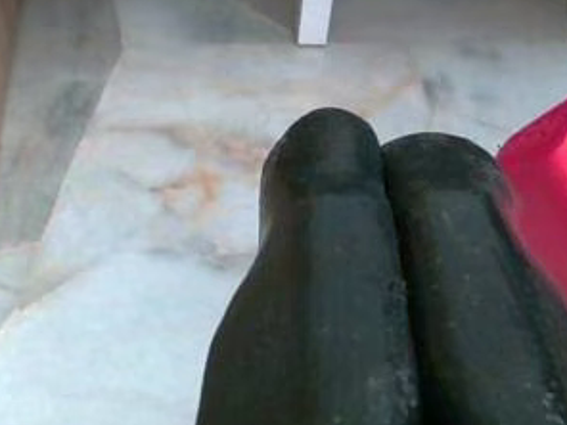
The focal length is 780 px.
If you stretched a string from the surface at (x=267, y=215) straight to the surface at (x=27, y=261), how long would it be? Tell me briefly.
Roughly 718 millimeters in a straight line.
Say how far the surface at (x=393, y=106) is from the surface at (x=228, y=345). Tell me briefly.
Straight line: 877 millimeters.
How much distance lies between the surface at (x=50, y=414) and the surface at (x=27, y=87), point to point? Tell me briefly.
Somewhere around 389 millimeters.
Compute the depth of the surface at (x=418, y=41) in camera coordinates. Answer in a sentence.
The depth is 1005 millimeters.
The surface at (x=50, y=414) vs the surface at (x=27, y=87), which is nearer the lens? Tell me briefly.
Looks like the surface at (x=50, y=414).
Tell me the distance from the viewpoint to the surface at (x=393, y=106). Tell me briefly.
928 millimeters, roughly.
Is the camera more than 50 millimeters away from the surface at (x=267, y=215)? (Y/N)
Y.
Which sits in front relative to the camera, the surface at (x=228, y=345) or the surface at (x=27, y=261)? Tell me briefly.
The surface at (x=228, y=345), by the look of it.
